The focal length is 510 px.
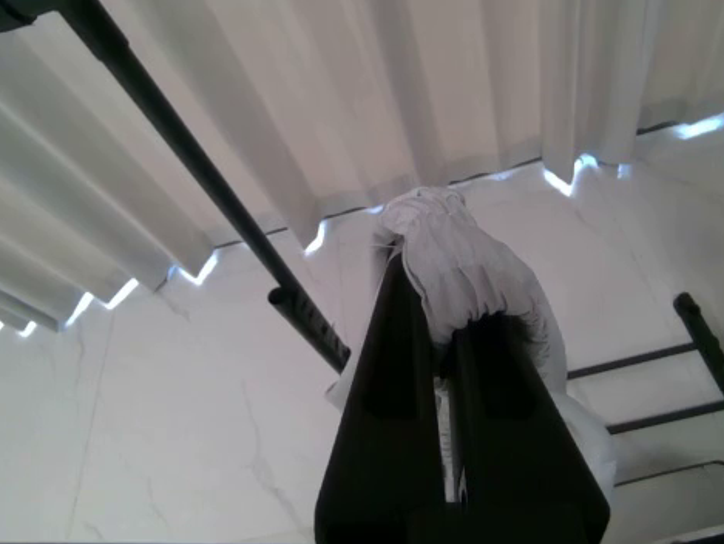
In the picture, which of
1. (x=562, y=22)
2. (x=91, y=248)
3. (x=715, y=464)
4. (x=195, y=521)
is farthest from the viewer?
(x=91, y=248)

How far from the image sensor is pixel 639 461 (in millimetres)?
1033

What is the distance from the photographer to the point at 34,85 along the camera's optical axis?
44.99 inches

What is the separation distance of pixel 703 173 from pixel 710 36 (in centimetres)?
35.9

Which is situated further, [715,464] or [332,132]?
[332,132]

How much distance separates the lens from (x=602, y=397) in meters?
1.121

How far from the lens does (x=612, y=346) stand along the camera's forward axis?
3.862ft

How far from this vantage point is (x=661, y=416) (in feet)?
3.476

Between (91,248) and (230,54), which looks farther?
(91,248)

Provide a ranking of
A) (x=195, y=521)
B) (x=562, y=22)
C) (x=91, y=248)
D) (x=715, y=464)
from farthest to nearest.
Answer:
(x=91, y=248) → (x=195, y=521) → (x=562, y=22) → (x=715, y=464)

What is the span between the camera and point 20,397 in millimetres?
1627

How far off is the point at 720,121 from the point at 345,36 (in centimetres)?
112.8

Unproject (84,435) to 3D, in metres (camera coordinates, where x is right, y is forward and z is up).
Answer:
(-0.806, 1.488, -0.476)

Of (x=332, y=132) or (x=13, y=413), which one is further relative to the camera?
(x=13, y=413)

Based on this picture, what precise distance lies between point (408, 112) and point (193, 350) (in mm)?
933

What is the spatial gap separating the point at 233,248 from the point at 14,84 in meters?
0.737

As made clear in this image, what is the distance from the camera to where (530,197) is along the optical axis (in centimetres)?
146.8

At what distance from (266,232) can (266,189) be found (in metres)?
0.288

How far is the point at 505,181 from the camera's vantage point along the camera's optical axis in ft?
4.985

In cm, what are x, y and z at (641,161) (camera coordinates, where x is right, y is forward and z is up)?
(82.2, 142.2, 32.4)

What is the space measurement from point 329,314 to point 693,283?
3.143ft

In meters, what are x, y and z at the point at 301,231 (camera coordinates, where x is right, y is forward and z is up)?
(-0.181, 1.568, 0.126)

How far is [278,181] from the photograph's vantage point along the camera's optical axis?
4.651ft
